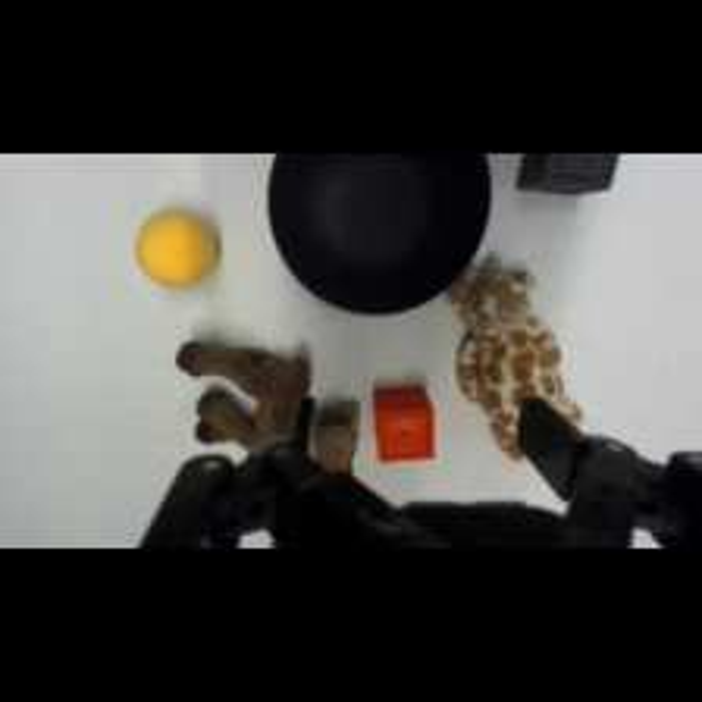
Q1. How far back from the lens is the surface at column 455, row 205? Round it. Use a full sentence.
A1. The distance from the camera to the surface at column 455, row 205 is 0.33 m.

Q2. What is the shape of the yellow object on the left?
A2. Round, like a ball

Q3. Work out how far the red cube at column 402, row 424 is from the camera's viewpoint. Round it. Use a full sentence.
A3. The photo places the red cube at column 402, row 424 at a depth of 0.38 m.

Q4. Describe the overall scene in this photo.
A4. Several objects are spread out on a white surface, including a dark bowl, a yellow ball-like object, a red block, a black block and two stuffed animals, one brown and one spotted. Black gripper parts reach in from the bottom of the view.

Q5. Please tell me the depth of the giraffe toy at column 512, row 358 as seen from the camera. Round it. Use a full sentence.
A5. The photo places the giraffe toy at column 512, row 358 at a depth of 0.35 m.

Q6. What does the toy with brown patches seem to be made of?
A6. It seems to be made of soft, plush fabric.

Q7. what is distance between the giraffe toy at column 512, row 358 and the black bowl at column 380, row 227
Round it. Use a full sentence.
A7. A string stretched from the giraffe toy at column 512, row 358 to the black bowl at column 380, row 227 would measure 0.18 m.

